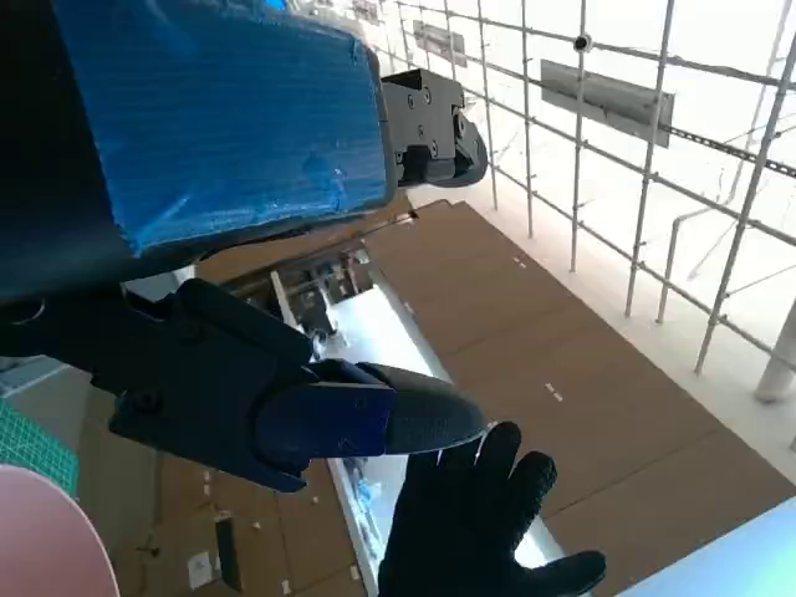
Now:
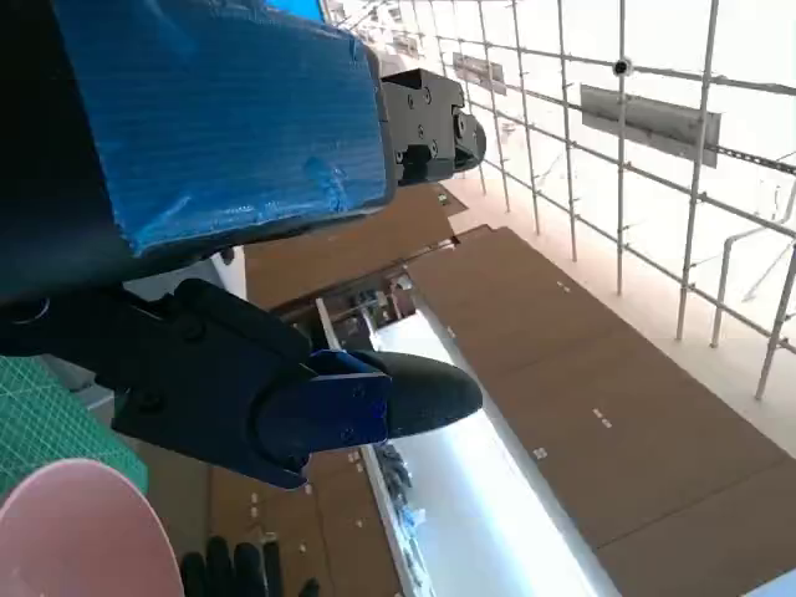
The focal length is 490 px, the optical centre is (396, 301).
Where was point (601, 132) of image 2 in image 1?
[560, 109]
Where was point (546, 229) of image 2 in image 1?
[503, 204]
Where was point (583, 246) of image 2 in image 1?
[539, 223]
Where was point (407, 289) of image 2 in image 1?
[364, 263]
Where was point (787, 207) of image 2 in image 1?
[731, 188]
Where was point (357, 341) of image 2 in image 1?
[314, 316]
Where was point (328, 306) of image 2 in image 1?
[283, 279]
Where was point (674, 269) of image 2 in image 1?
[625, 247]
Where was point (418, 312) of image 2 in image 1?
[376, 287]
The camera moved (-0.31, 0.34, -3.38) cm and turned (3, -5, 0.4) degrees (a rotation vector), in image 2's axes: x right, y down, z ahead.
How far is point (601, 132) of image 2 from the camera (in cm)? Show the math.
In image 1: (560, 109)
Lens distortion: small
Corrected for the turn = (560, 109) rotated by (-3, 5, -0.4) degrees = (604, 131)
Shift in x = 604 − 601 = 3 px, too small to triangulate
Depth by eye ≈ 331.8 cm
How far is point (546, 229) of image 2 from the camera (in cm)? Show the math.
In image 1: (503, 204)
Lens distortion: small
Corrected for the turn = (503, 204) rotated by (-3, 5, -0.4) degrees = (547, 228)
Shift in x = 547 − 546 = 1 px, too small to triangulate
Depth by eye ≈ 423.5 cm
